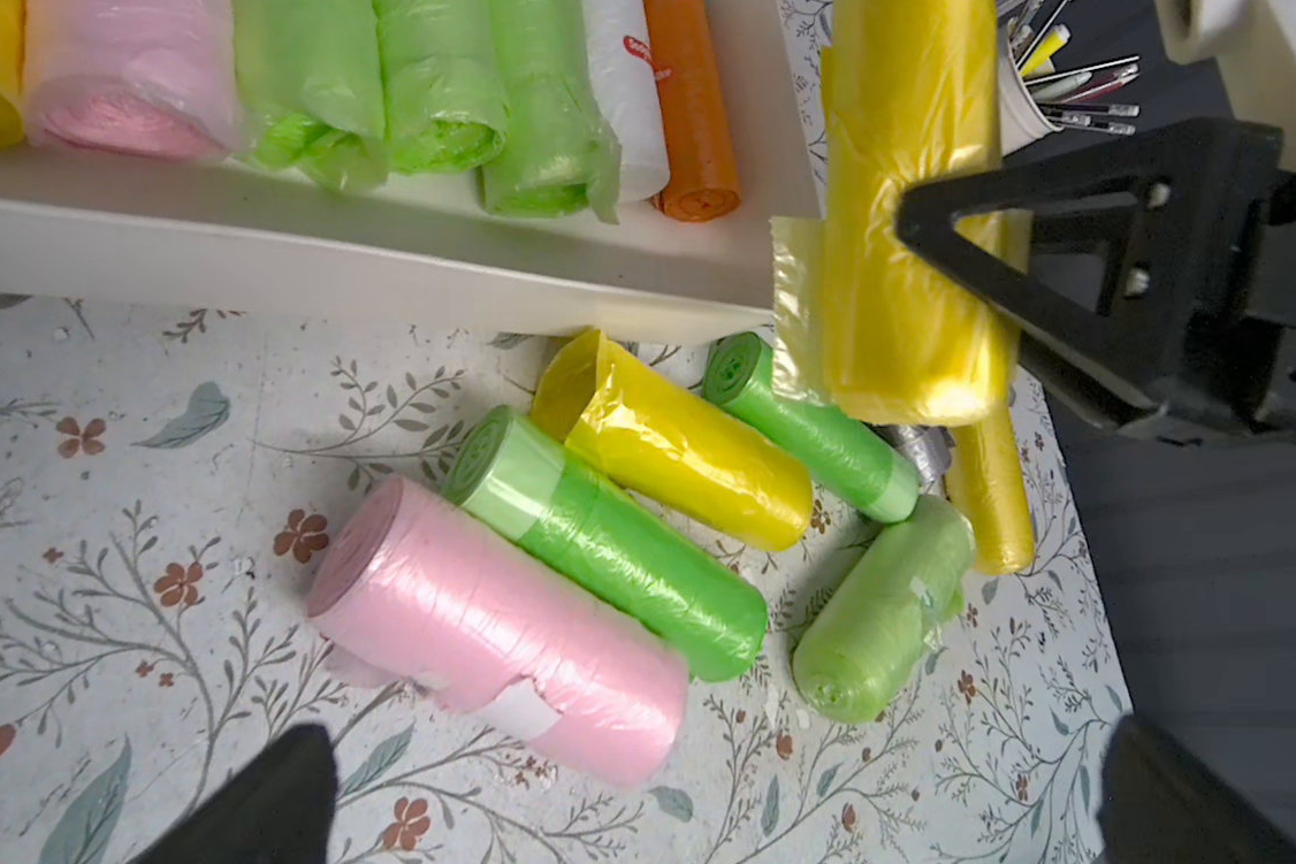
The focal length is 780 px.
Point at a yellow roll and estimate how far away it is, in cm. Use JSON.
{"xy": [648, 433], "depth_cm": 32.1}
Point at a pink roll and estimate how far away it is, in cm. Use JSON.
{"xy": [441, 605], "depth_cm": 24.0}
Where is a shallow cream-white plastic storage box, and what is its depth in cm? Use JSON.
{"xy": [12, 222], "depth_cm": 17.6}
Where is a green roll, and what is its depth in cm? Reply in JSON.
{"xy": [518, 481], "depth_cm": 27.9}
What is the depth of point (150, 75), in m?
0.220
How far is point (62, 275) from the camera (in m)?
0.209
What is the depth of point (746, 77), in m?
0.437
